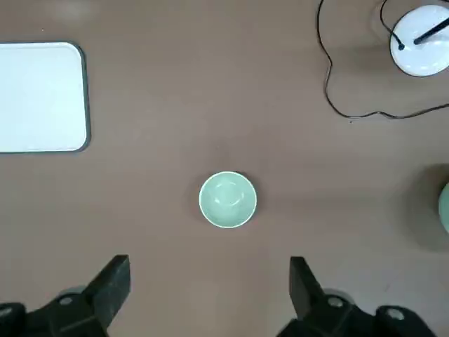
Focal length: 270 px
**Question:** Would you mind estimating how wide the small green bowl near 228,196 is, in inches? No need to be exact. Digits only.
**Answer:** 5

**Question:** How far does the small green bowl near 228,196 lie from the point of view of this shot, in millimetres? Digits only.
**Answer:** 612

